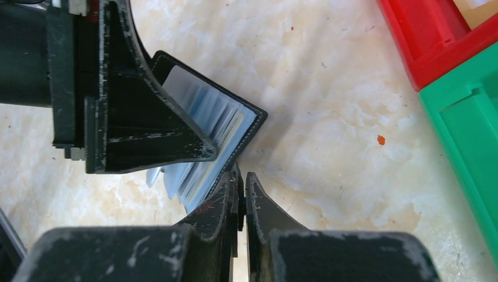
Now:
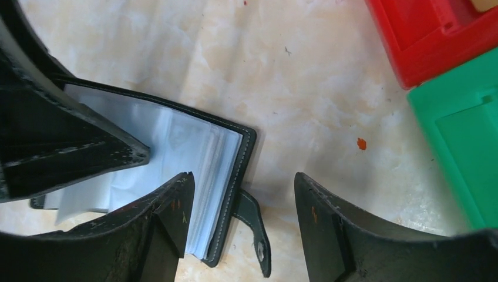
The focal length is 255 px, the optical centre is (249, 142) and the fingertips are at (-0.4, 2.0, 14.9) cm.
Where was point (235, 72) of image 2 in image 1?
[279, 80]
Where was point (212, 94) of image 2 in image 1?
[258, 96]
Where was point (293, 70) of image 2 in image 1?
[327, 80]
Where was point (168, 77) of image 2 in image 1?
[222, 81]
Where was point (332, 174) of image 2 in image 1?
[354, 164]
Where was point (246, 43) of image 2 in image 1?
[290, 58]
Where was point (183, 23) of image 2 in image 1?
[240, 41]
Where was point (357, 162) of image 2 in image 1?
[376, 155]
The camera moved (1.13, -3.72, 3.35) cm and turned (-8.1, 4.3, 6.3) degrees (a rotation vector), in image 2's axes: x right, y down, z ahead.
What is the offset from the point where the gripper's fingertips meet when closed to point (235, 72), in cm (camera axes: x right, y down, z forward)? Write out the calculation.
In image 1: (279, 80)
Lens distortion: small
Corrected for the turn = (279, 80) rotated by (8.1, -4.3, -6.3) degrees = (251, 39)
Parallax in y = 39 - 72 = -33 px
Pixels from centre = 39 - 142 = -103 px
Depth = (focal length × move down - pixels from centre × move ahead) / parallax = (255 × (-3.72) - (-103) × 3.35) / (-33) = (-948.6 - (-345.05)) / (-33) = -603.55 / (-33) = 18.3 cm
Right of the camera = (x - centre x) × depth / focal length = (235 - 249) × 18.3 / 255 = -1.0 cm
Down from the camera = (y - centre y) × depth / focal length = (72 - 142) × 18.3 / 255 = -5.0 cm
Offset = (right, down, depth) - fingertips = (-1.0, -5.0, 18.3) - (-0.4, 2.0, 14.9) = (-0.6, -7.0, 3.4) cm
Between the fingers? no
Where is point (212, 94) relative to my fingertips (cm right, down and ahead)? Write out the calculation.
In image 1: (258, 96)
Lens distortion: small
Corrected for the turn = (258, 96) rotated by (8.1, -4.3, -6.3) degrees = (232, 58)
Parallax in y = 58 - 94 = -36 px
Pixels from centre = 58 - 142 = -84 px
Depth = (focal length × move down - pixels from centre × move ahead) / parallax = (255 × (-3.72) - (-84) × 3.35) / (-36) = (-948.6 - (-281.4)) / (-36) = -667.2 / (-36) = 18.5 cm
Right of the camera = (x - centre x) × depth / focal length = (212 - 249) × 18.5 / 255 = -2.7 cm
Down from the camera = (y - centre y) × depth / focal length = (94 - 142) × 18.5 / 255 = -3.5 cm
Offset = (right, down, depth) - fingertips = (-2.7, -3.5, 18.5) - (-0.4, 2.0, 14.9) = (-2.3, -5.5, 3.6) cm
Between the fingers? no
